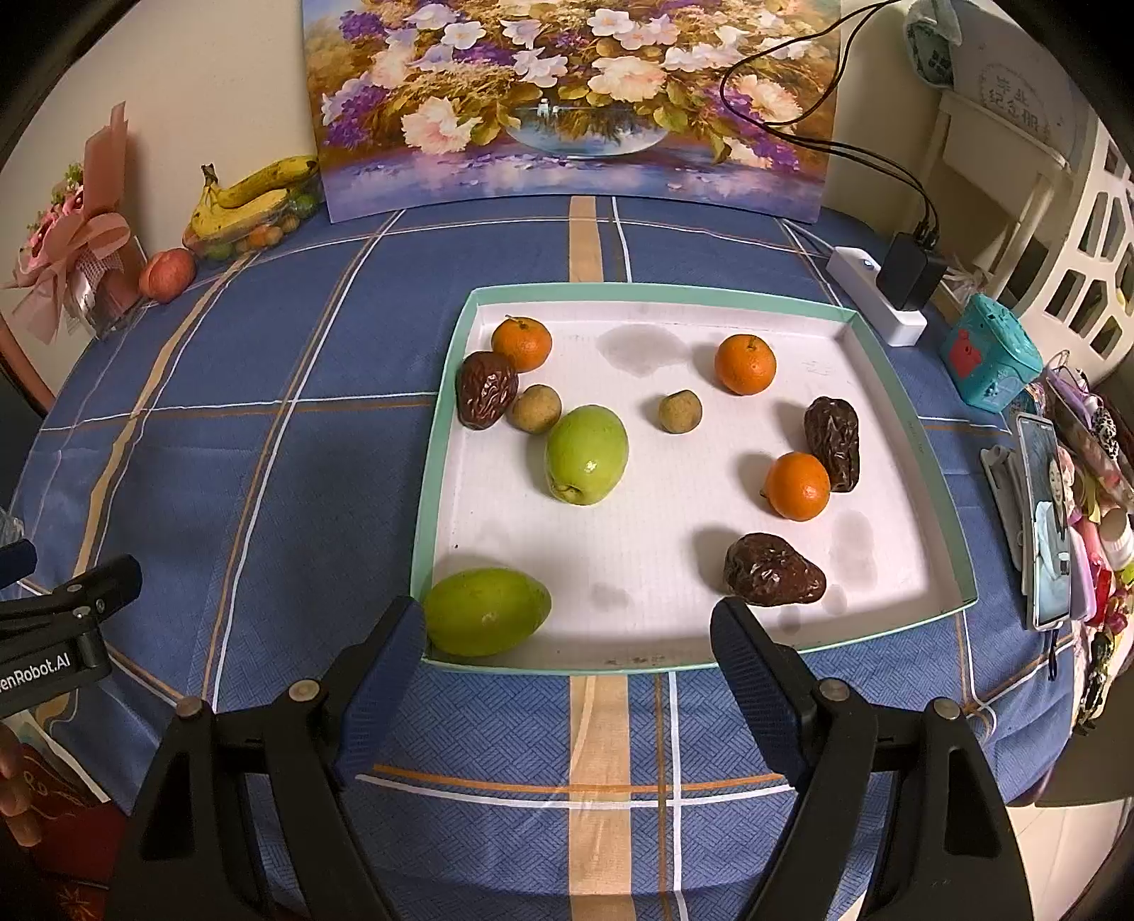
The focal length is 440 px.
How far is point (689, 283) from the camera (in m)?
0.304
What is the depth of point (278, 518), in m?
0.215
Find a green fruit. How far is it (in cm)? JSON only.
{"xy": [478, 612], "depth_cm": 16.1}
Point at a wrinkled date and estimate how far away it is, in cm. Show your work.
Position in the image: (486, 378)
Opposite edges: (456, 390), (517, 390)
Size in the image = 517 - 456 = 61 px
Physical size: about 3.3 cm
Distance = focal length * physical size / size in the image = 440 * 3.3 / 61 = 23.8 cm
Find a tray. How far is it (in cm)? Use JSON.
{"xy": [628, 567], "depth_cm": 20.0}
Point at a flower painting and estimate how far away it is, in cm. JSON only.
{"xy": [537, 116], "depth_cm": 32.6}
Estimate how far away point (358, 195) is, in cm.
37.8
